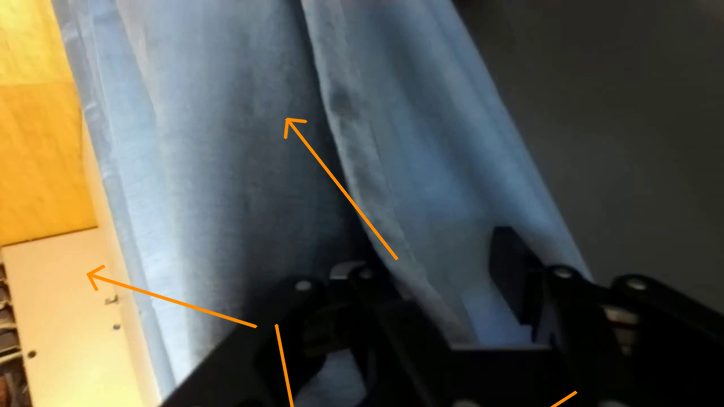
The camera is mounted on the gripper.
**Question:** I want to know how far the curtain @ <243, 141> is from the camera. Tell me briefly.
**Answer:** Somewhere near 5.5 inches.

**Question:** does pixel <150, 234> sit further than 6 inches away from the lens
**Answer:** yes

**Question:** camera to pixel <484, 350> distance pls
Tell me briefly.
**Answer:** 3.7 inches.

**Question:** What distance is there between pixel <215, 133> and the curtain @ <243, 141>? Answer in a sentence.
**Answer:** My estimate is 0.4 inches.

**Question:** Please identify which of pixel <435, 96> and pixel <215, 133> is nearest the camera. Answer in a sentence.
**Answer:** Pixel <215, 133> sits closer.

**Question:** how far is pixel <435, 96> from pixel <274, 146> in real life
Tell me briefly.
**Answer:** ~2.7 inches

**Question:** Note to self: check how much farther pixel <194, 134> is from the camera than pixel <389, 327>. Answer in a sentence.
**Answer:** Depth difference is 1.6 inches.

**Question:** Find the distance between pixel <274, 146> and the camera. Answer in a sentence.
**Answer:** That's 5.7 inches.

